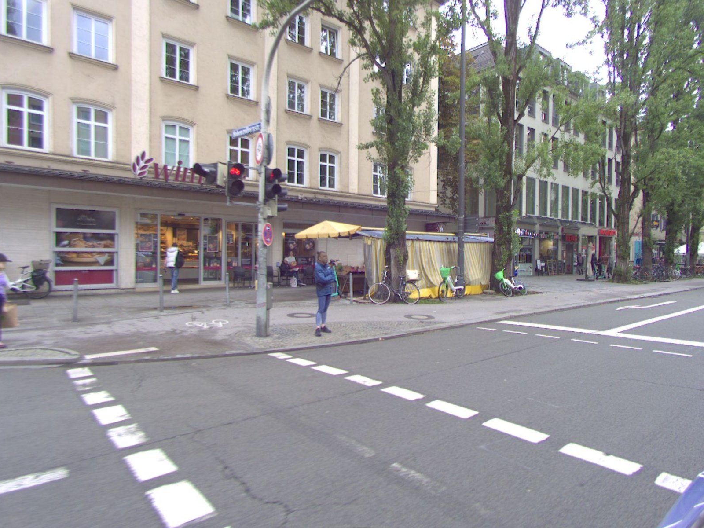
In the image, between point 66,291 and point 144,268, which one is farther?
point 144,268

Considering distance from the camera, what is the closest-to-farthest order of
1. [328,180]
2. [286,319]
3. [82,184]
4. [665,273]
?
1. [286,319]
2. [82,184]
3. [328,180]
4. [665,273]

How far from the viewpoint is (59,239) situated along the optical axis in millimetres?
14075

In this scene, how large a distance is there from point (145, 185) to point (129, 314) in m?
5.40

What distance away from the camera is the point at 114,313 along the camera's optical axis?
10675 mm

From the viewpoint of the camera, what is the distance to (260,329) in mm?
8336

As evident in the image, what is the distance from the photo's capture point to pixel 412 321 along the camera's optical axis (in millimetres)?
10266

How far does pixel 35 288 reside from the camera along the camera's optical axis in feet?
43.6

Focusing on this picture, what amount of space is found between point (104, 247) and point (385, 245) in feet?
31.1

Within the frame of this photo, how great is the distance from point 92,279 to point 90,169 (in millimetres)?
3501

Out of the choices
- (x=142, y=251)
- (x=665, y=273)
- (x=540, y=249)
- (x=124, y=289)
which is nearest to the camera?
(x=124, y=289)

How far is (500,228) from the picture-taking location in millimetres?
17807

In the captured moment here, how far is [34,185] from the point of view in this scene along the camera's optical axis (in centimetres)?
1262

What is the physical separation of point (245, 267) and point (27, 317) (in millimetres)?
8829

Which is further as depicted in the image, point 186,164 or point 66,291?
point 186,164

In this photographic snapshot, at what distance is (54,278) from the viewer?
46.5 feet

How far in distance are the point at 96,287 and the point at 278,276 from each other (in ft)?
22.2

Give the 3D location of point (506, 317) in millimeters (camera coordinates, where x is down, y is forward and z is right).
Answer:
(1372, 11522, 4105)

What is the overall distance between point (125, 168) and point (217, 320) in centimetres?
829

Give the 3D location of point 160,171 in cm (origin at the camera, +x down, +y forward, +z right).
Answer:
(-296, 1472, -637)

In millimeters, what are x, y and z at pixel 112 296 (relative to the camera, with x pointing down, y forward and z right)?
(997, 14221, -7670)

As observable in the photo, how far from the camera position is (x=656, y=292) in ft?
64.1

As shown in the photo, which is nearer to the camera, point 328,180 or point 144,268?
point 144,268
